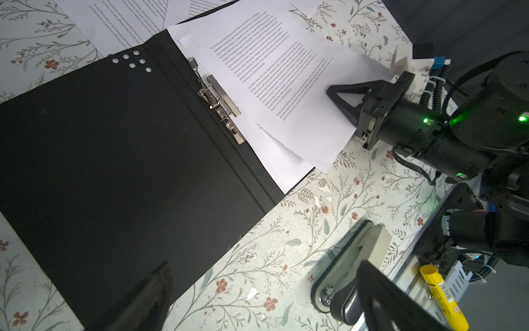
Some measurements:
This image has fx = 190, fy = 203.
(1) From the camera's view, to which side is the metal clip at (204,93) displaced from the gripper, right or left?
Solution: Left.
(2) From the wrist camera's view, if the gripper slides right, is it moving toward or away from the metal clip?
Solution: Away from.
